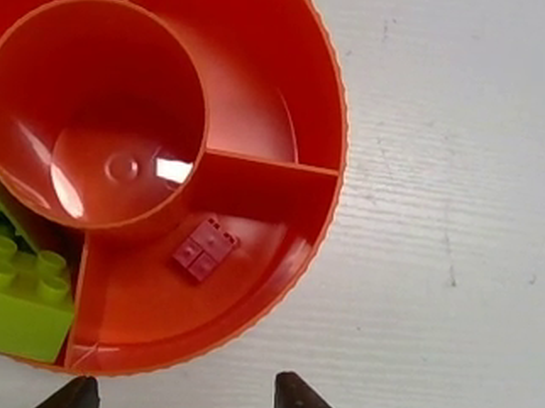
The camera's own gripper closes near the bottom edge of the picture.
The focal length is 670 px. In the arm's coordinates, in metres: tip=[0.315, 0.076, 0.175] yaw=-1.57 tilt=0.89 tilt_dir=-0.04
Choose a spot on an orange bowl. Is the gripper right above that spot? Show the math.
Orange bowl: pixel (141, 65)
Spot straight below the gripper: (185, 369)
Offset right in the picture ~ -0.014 m
Offset up in the picture ~ 0.100 m
Picture right, in the arm's axes = (cos(yaw), sin(yaw)) = (cos(-1.57), sin(-1.57)) = (0.001, -1.000)
Picture up, in the arm's axes = (-sin(yaw), cos(yaw)) = (1.000, 0.001)
Move = offset right * picture right + offset up * picture up = -0.014 * (0.001, -1.000) + 0.100 * (1.000, 0.001) = (0.100, 0.014) m
New position = tip + move = (0.315, 0.076) + (0.100, 0.014) = (0.415, 0.090) m
Distance to move = sqrt(0.100**2 + 0.014**2) = 0.101 m
Lined up (within 0.02 m)? 0.101 >= 0.02, so no
